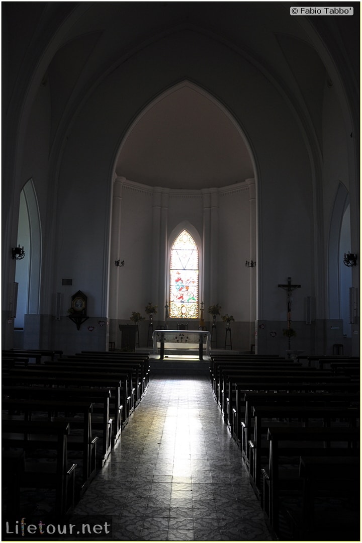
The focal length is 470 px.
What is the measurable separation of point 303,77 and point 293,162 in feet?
8.79

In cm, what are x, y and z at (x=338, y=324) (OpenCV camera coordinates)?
(502, 170, 1513)

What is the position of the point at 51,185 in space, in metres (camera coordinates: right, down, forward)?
(-4.31, -2.86, 15.78)

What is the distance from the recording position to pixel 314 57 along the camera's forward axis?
14750 mm

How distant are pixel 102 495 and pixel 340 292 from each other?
14.0 meters

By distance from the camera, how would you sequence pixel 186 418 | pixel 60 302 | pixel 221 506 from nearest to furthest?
pixel 221 506 < pixel 186 418 < pixel 60 302

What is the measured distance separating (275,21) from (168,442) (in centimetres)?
1263

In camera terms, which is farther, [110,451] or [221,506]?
[110,451]

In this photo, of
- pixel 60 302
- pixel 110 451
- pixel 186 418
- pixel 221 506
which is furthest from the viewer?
pixel 60 302

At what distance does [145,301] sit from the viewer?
22219 millimetres

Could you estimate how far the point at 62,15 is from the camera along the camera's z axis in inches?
456

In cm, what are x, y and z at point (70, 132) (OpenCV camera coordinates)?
(-378, -473, 1612)

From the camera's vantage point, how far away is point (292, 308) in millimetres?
15578

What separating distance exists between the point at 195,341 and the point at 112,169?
6601mm

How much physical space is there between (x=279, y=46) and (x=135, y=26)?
460 cm

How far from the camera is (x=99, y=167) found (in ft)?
53.1

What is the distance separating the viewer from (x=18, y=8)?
11.3 m

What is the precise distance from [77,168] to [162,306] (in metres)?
8.45

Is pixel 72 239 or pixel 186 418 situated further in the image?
pixel 72 239

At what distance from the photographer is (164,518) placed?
141 inches

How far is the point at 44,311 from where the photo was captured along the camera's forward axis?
603 inches

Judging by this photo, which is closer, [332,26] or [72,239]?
[332,26]

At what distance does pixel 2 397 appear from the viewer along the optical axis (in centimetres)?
459
